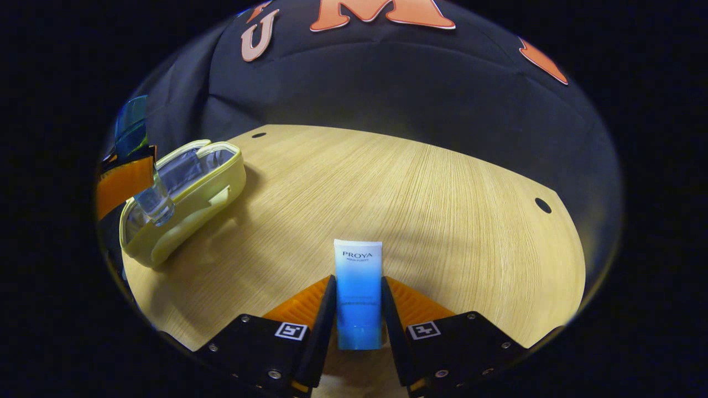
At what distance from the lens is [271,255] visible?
178mm

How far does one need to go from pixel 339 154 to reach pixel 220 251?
0.978 feet

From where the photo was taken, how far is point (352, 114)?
43.5 cm

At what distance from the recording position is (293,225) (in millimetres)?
213

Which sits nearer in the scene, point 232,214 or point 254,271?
point 254,271

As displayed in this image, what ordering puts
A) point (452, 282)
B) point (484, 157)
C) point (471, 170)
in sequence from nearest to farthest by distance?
point (452, 282)
point (471, 170)
point (484, 157)

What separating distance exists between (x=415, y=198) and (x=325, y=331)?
0.22 m

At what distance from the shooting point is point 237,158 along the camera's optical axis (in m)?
0.20

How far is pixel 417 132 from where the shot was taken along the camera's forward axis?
1.303ft

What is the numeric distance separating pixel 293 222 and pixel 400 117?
368 millimetres

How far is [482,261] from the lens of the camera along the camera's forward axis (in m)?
0.17

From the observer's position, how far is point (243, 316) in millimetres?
64

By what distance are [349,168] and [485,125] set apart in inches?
12.87

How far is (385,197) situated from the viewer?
25.5 cm

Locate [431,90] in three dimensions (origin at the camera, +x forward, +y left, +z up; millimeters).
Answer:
(286, -161, 279)

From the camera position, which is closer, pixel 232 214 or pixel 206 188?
pixel 206 188

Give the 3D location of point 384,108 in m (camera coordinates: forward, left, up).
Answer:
(0.380, -0.067, 0.272)

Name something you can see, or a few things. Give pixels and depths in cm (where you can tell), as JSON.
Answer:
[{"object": "table", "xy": [387, 193], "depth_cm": 26.0}, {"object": "open suitcase", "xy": [188, 193]}, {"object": "bottle", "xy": [155, 202]}]
